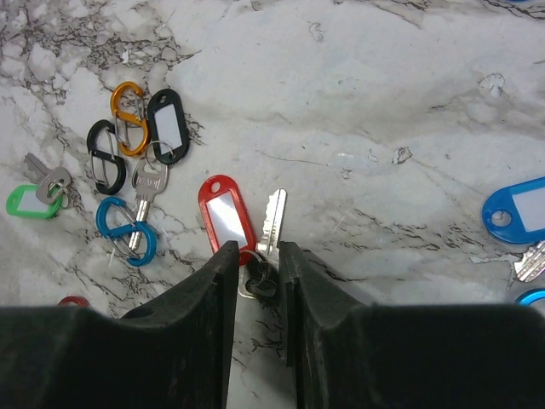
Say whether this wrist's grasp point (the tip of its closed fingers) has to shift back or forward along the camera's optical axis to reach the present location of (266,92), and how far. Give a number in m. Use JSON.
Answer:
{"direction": "forward", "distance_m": 0.025}

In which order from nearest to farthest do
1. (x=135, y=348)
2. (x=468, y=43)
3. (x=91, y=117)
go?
1. (x=135, y=348)
2. (x=468, y=43)
3. (x=91, y=117)

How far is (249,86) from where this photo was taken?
17.8cm

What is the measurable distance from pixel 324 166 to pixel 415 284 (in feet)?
0.21

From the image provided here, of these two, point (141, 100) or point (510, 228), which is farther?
point (141, 100)

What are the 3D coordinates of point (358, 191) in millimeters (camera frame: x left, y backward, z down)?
(-37, -148, -7)

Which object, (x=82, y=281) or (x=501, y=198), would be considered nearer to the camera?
(x=501, y=198)

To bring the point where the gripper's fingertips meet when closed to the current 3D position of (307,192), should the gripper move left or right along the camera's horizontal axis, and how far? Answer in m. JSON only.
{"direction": "right", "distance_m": 0.022}

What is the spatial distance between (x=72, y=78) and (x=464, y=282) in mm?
266

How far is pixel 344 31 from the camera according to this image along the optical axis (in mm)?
165

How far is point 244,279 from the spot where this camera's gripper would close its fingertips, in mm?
20

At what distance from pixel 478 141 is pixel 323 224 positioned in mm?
72

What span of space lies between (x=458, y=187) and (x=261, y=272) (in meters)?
0.09

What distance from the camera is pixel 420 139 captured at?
14.3cm

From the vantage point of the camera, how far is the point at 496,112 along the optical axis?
0.13 metres

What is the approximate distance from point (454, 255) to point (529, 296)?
2.7 centimetres

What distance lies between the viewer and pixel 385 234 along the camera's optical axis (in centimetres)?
14.1

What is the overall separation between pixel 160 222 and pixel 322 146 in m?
0.10

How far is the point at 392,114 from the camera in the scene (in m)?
0.15

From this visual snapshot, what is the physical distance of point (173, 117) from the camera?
0.19 meters

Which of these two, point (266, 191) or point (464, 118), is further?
point (266, 191)

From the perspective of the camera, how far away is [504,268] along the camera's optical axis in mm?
124

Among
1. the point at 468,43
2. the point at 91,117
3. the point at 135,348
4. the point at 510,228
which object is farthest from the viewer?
the point at 91,117

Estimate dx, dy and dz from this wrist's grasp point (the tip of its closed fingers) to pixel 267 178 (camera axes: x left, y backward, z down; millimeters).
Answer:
(-4, -16, -32)

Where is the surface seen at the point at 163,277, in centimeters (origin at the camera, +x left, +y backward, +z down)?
(5.8, -17.6, 3.7)

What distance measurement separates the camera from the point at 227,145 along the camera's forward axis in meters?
0.18

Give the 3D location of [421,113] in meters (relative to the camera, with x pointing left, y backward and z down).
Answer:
(-0.064, -0.144, -0.040)
